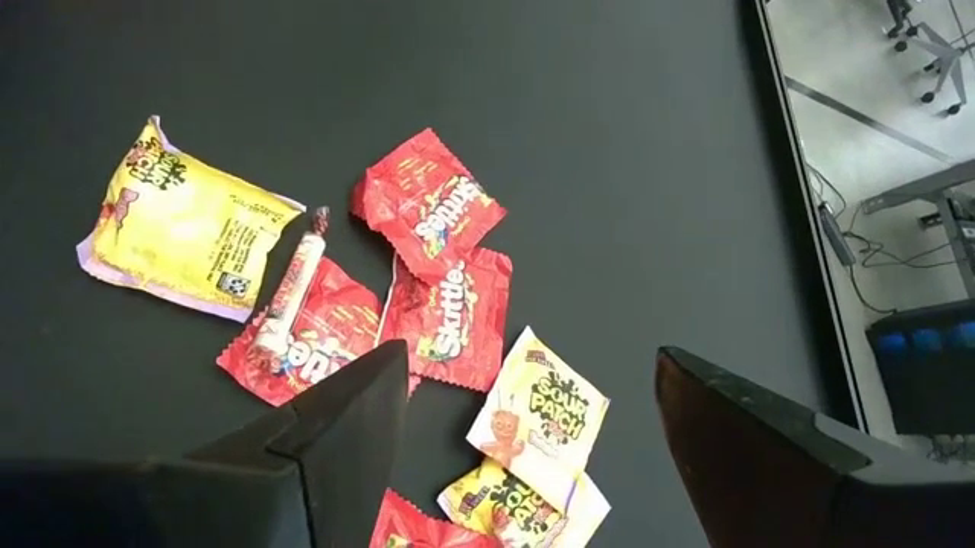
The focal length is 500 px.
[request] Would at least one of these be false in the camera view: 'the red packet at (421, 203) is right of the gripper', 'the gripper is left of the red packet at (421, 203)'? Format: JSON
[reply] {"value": "yes"}
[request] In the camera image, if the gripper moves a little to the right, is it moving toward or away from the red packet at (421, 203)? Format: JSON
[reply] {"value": "away from"}
